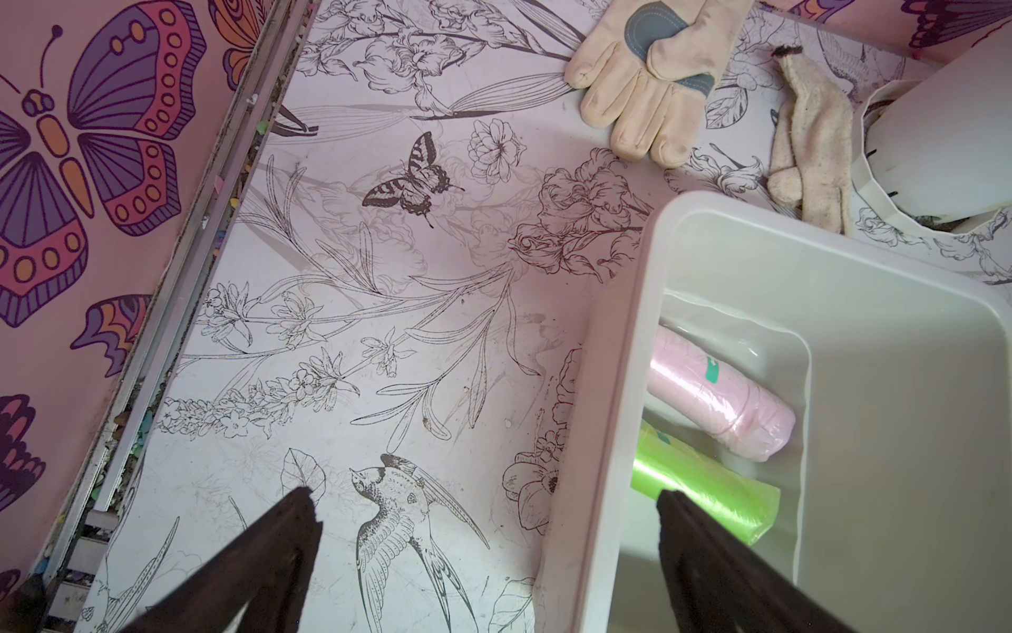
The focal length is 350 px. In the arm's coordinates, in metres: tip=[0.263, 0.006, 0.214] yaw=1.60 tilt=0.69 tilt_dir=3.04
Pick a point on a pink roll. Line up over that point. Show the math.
Pink roll: pixel (743, 416)
Where the gripper would land: (463, 432)
Error right in the picture ≈ 0.211 m
Error up in the picture ≈ 0.013 m
Picture right, in the arm's axes = (cos(yaw), sin(yaw)) = (cos(1.60), sin(1.60)) = (-0.029, 1.000)
Picture up, in the arm's axes = (-sin(yaw), cos(yaw)) = (-1.000, -0.029)
Move = error right · picture right + error up · picture up = 0.211 · (-0.029, 1.000) + 0.013 · (-1.000, -0.029) = (-0.019, 0.211) m
Goal = tip + move = (0.263, 0.006) + (-0.019, 0.211) = (0.244, 0.217) m
Length of the move = √((-0.019)² + 0.211²) = 0.212 m
Lined up before the move (within 0.02 m)? 0.212 ≥ 0.02, so no
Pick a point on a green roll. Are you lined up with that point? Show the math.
Green roll: pixel (736, 499)
Where the gripper would land: (463, 432)
Error right in the picture ≈ 0.195 m
Error up in the picture ≈ -0.041 m
Picture right, in the arm's axes = (cos(yaw), sin(yaw)) = (cos(1.60), sin(1.60)) = (-0.029, 1.000)
Picture up, in the arm's axes = (-sin(yaw), cos(yaw)) = (-1.000, -0.029)
Move = error right · picture right + error up · picture up = 0.195 · (-0.029, 1.000) + (-0.041) · (-1.000, -0.029) = (0.035, 0.196) m
Goal = tip + move = (0.263, 0.006) + (0.035, 0.196) = (0.298, 0.202) m
Length of the move = √(0.035² + 0.196²) = 0.199 m
Lined up (within 0.02 m)? 0.199 ≥ 0.02, so no
